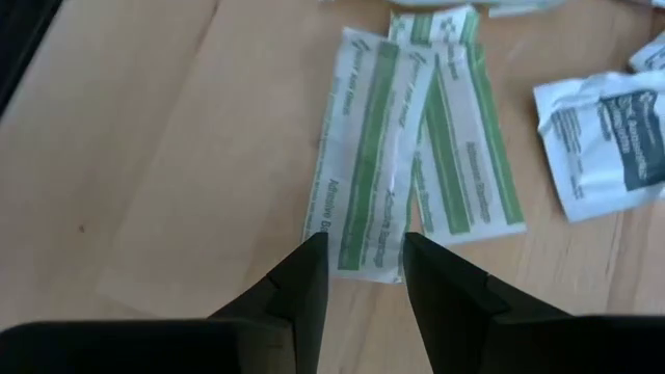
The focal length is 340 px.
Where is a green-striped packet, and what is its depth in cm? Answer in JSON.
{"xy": [384, 71], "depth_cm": 12.1}
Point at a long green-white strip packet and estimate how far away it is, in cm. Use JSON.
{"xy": [462, 176], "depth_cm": 11.8}
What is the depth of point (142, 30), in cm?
11.8
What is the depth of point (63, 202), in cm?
10.7
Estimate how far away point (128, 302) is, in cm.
10.5
